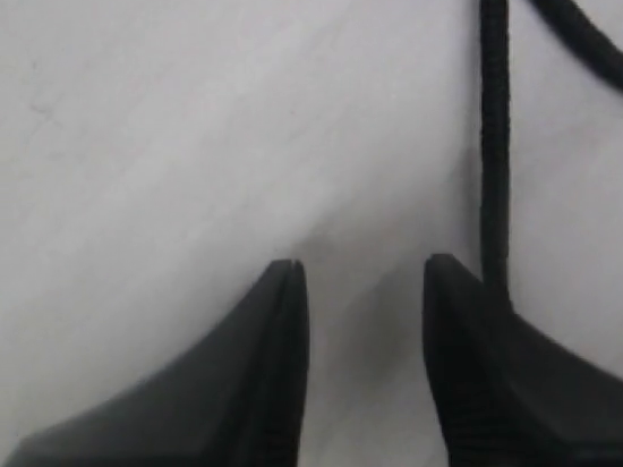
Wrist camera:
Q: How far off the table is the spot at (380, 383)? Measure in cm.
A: 0.0
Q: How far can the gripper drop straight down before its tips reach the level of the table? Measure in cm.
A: 2.5
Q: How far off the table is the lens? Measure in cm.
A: 14.1
